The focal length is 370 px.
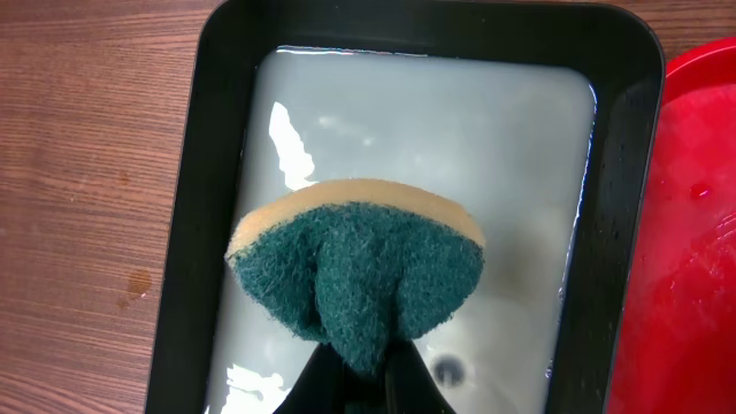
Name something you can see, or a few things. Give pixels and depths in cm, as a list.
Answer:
- black-rimmed tray (185, 231): 17.7 cm
- sponge (358, 265): 7.6 cm

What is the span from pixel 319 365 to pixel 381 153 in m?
0.13

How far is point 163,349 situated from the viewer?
0.574ft

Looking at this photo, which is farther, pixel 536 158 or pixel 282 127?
pixel 282 127

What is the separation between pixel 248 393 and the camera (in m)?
0.20

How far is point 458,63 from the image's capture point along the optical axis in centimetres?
18.1

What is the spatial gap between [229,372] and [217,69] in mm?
160

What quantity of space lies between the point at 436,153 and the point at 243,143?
10.5cm

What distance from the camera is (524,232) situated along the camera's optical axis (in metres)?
0.17

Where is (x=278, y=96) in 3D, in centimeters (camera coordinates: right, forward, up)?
(-4.9, 20.2, 6.1)

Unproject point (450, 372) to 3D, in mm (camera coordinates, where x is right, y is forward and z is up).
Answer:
(40, 181, -80)

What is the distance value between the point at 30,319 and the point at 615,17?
0.36 meters

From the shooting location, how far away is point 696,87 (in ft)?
0.52

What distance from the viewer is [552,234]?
0.17 m

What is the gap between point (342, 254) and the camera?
76 mm

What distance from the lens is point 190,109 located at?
0.555 ft

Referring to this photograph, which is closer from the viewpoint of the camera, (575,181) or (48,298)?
(575,181)

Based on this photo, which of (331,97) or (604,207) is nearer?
(604,207)
